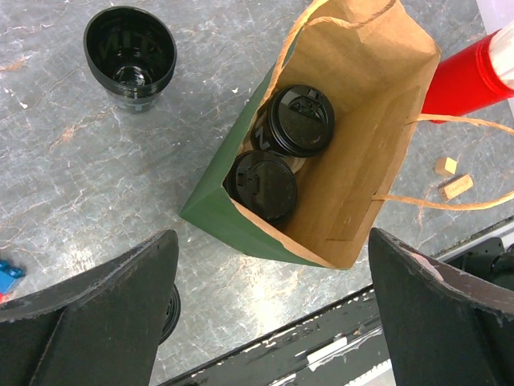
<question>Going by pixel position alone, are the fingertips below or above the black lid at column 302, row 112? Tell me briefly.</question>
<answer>In the camera image, the fingertips are below the black lid at column 302, row 112.</answer>
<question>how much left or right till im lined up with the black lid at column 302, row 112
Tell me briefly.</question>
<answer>Approximately 1.4in to the right.</answer>
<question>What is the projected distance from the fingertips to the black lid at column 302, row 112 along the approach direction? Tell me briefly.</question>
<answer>About 10.2in.</answer>
